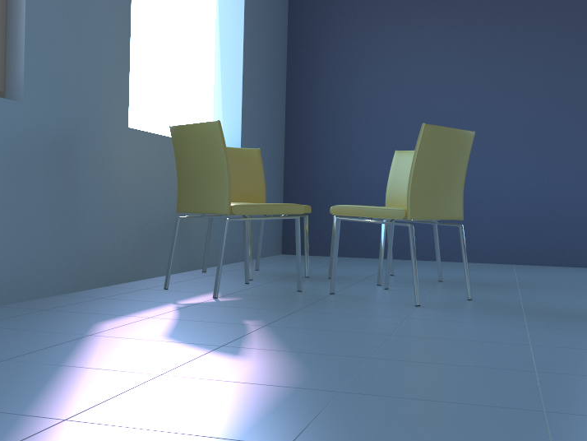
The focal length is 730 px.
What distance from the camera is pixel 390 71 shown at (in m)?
5.45

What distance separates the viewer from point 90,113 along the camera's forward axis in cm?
303

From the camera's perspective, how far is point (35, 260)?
2.70m

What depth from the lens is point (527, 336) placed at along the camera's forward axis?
2158 millimetres

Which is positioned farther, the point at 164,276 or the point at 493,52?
the point at 493,52

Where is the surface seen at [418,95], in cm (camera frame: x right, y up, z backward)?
(93, 92, -539)

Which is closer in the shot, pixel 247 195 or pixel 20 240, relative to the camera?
pixel 20 240

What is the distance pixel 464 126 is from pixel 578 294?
2.22m

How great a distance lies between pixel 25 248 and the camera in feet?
8.67

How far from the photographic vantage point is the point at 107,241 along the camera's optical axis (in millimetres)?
3184

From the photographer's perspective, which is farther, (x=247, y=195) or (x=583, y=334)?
(x=247, y=195)

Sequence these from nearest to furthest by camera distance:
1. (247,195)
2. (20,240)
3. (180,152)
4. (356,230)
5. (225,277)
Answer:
(20,240) → (180,152) → (225,277) → (247,195) → (356,230)

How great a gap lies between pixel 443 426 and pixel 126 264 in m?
2.35

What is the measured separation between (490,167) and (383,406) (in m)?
4.17

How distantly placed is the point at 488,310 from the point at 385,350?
3.18ft

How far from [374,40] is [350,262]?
171cm

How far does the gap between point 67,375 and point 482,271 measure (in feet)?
11.1

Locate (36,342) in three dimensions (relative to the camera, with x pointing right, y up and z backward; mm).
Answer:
(-661, -314, -1883)

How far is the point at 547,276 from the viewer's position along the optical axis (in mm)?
4327

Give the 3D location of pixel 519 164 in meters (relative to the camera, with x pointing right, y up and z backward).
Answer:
(1.61, 0.40, -5.20)

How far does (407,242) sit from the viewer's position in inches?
214

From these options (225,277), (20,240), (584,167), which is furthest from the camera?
(584,167)

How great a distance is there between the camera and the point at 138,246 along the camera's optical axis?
3458 millimetres
